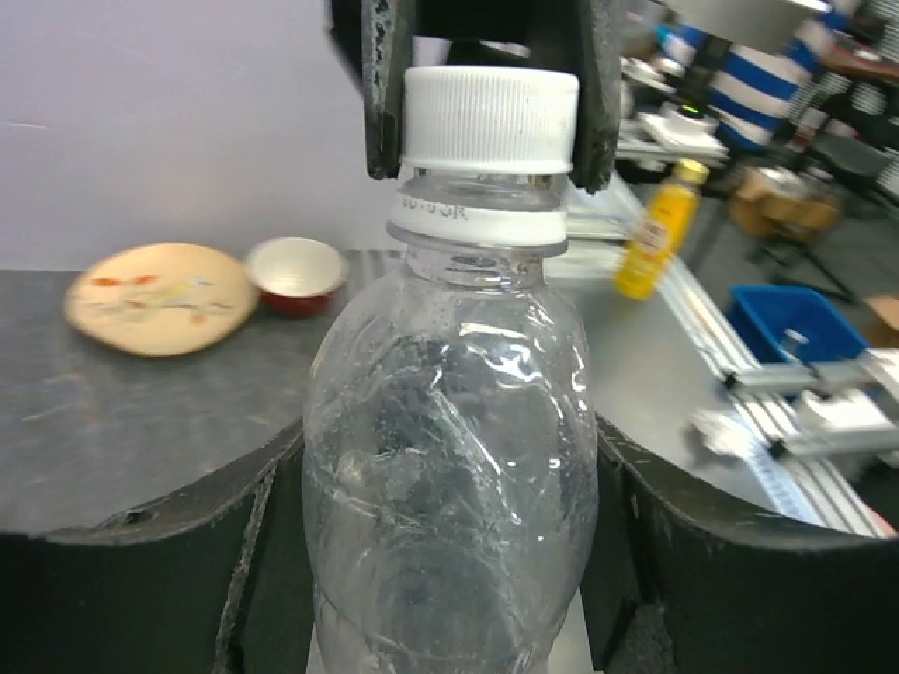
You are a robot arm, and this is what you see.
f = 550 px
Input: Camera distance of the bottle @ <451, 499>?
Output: Depth: 8.7 centimeters.
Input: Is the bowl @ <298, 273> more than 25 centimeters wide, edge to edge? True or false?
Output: false
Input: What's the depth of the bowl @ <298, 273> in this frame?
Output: 72.2 centimeters from the camera.
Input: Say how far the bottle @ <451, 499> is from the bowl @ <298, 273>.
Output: They're about 67.8 centimeters apart.
